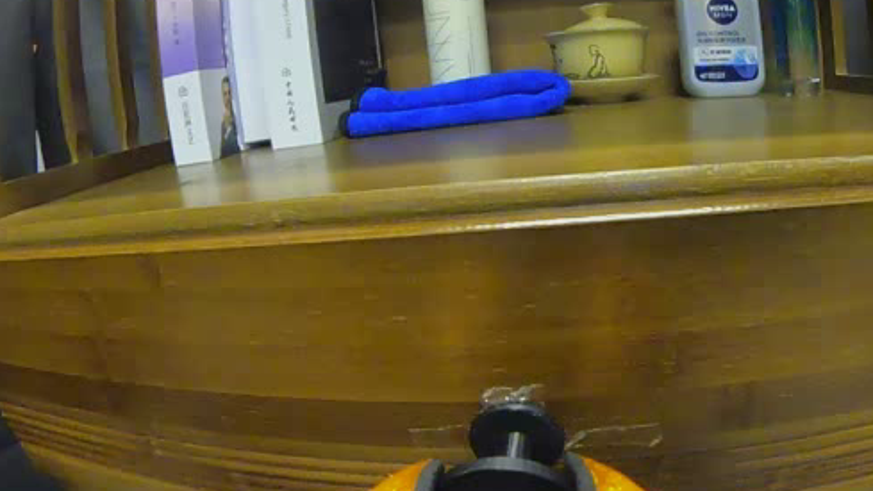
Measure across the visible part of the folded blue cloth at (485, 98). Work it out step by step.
Actual span ~ 13.3 cm
Edges: (347, 116), (570, 88)
Span in pixels = sqrt((570 - 347)**2 + (116 - 88)**2) = 225 px
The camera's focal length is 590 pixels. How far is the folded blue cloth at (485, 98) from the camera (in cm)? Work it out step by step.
Depth = focal length * actual span / span in pixels = 590 * 13.3 / 225 = 34.9 cm
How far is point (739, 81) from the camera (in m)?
0.38
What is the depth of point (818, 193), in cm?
13.9
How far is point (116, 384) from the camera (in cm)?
18.0
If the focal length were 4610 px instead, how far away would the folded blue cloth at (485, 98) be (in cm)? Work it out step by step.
Depth = focal length * actual span / span in pixels = 4610 * 13.3 / 225 = 272.5 cm
